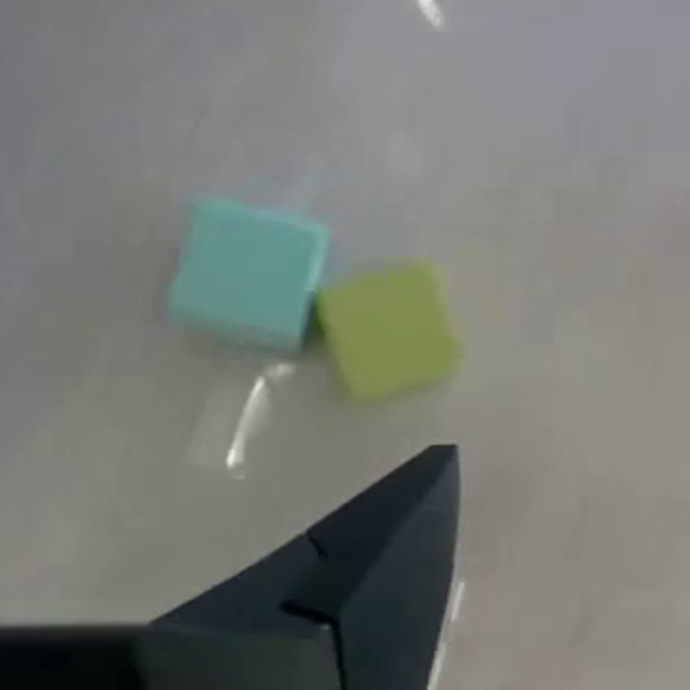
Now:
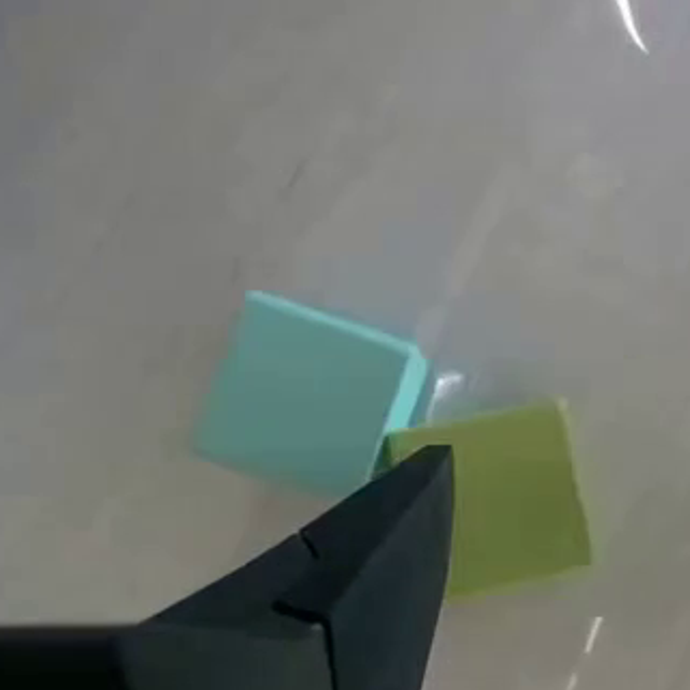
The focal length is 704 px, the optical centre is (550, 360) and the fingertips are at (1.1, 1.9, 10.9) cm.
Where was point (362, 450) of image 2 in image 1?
[292, 305]
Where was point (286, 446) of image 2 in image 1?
[240, 305]
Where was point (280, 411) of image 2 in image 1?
[232, 282]
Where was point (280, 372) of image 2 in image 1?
[229, 255]
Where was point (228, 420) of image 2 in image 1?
[197, 290]
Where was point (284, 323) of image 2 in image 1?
[232, 222]
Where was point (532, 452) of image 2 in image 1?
[409, 298]
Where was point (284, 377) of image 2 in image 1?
[232, 257]
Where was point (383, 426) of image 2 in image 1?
[305, 286]
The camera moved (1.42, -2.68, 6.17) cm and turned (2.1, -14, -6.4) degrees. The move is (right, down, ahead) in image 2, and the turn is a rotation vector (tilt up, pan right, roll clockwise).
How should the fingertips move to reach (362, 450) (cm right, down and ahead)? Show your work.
Same point in image 1: (292, 305)
Lens distortion: small
With the camera's turn undone = (292, 305) rotated by (-2.1, 14, 6.4) degrees = (480, 316)
Disparity in y = 316 - 450 = -134 px
Pixels from centre = 316 - 360 = -44 px
Depth = (focal length * move down - pixels from centre * move ahead) / disparity = (704 * (-2.68) - (-44) * 6.17) / (-134) = (-1886.72 - (-271.48)) / (-134) = -1615.24 / (-134) = 12.1 cm
Right of the camera = (x - centre x) * depth / focal length = (362 - 550) * 12.1 / 704 = -3.2 cm
Down from the camera = (y - centre y) * depth / focal length = (450 - 360) * 12.1 / 704 = 1.5 cm
Offset = (right, down, depth) - fingertips = (-3.2, 1.5, 12.1) - (1.1, 1.9, 10.9) = (-4.3, -0.4, 1.2) cm
Would closing now pinch that exact spot? maybe
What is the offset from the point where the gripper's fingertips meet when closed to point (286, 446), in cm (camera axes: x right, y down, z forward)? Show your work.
Same point in image 1: (240, 305)
Lens distortion: small
With the camera's turn undone = (240, 305) rotated by (-2.1, 14, 6.4) degrees = (435, 311)
Disparity in x = 435 - 286 = 149 px
Pixels from centre = 435 - 550 = -115 px
Depth = (focal length * move right - pixels from centre * move ahead) / disparity = (704 * 1.42 - (-115) * 6.17) / 149 = (999.68 - (-709.55)) / 149 = 1709.23 / 149 = 11.5 cm
Right of the camera = (x - centre x) * depth / focal length = (286 - 550) * 11.5 / 704 = -4.3 cm
Down from the camera = (y - centre y) * depth / focal length = (446 - 360) * 11.5 / 704 = 1.4 cm
Offset = (right, down, depth) - fingertips = (-4.3, 1.4, 11.5) - (1.1, 1.9, 10.9) = (-5.4, -0.5, 0.6) cm
Would closing now pinch that exact spot? no
